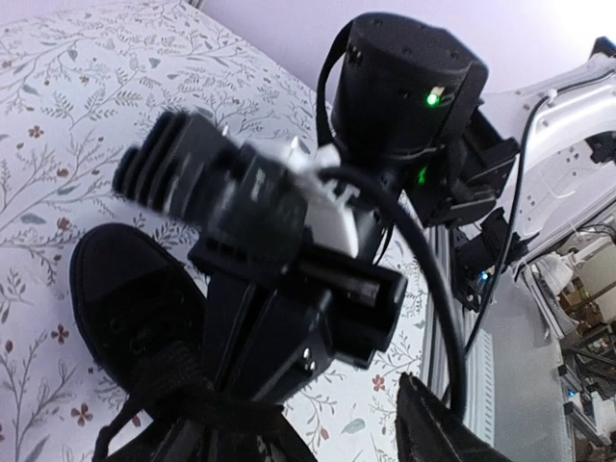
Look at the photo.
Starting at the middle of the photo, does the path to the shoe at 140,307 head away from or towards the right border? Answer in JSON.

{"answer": "away from"}

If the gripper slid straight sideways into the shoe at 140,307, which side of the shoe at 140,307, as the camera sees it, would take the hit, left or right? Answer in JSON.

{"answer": "right"}

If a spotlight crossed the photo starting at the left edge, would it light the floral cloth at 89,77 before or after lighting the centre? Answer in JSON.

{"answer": "before"}

